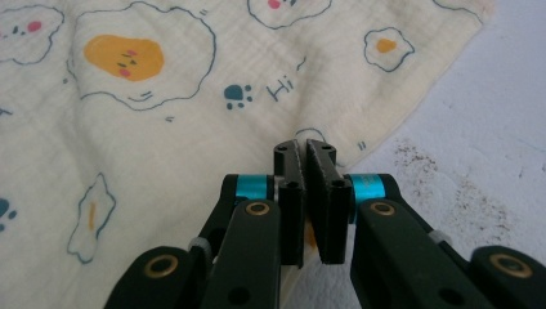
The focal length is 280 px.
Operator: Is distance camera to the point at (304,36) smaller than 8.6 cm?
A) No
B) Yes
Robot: A
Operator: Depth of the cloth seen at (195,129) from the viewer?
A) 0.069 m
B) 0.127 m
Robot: B
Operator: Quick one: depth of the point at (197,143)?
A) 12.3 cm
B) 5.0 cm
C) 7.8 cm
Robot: A
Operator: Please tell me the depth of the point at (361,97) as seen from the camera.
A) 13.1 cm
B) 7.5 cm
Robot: A
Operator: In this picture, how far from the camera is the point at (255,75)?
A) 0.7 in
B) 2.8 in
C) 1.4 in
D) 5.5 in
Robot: D
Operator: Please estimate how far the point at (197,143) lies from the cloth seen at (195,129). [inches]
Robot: 0.3 in.
